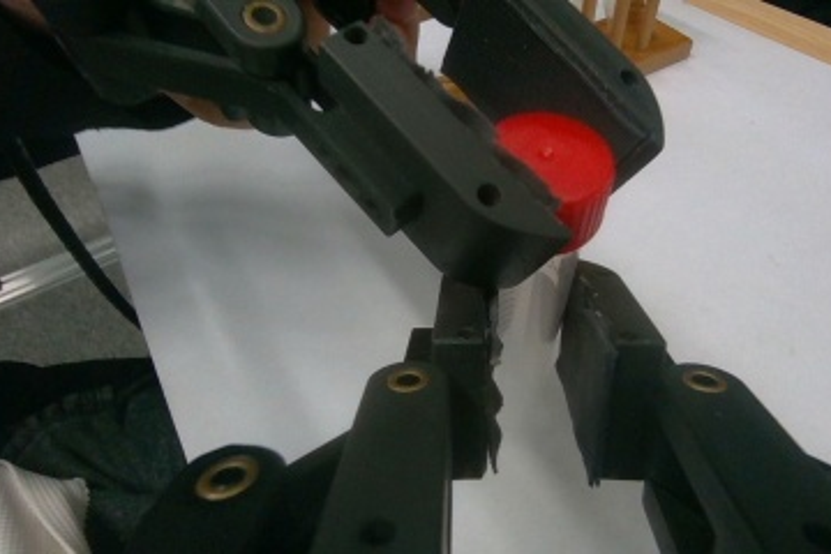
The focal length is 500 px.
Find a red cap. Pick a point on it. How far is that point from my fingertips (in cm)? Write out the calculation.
Where the fingertips would meet: pixel (516, 305), depth ≈ 11.2 cm
Red cap: pixel (564, 151), depth ≈ 7.8 cm
Ahead = object depth − fingertip depth = 7.8 − 11.2 = -3.4 cm
Right of the fingertips ≈ 0.5 cm
Down from the fingertips ≈ -2.6 cm
Straight-line distance = √(ahead² + right² + down²) = √((-3.4)² + 0.5² + (-2.6)²) = 4.3 cm
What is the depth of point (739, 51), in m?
0.401
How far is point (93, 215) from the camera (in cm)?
120.1
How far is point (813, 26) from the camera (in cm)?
46.0
